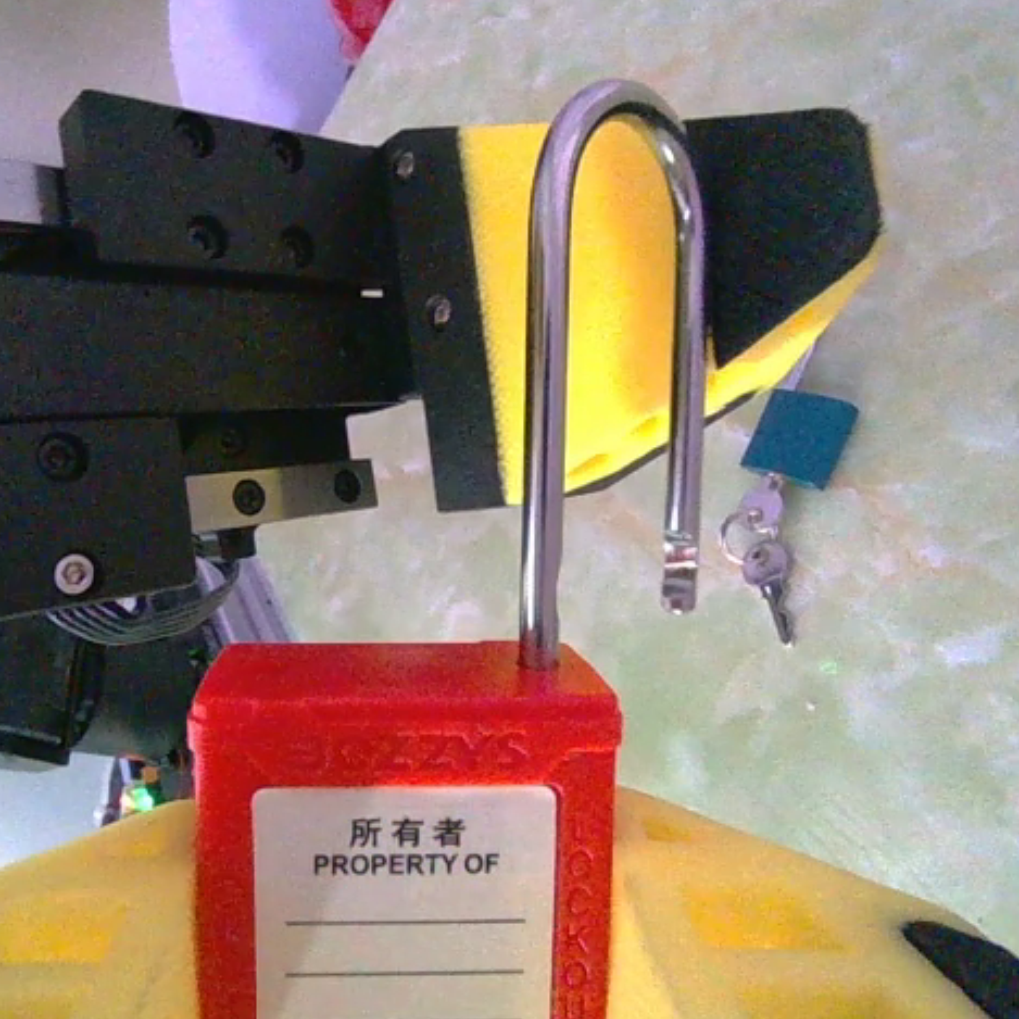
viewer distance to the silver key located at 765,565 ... 23.9 centimeters
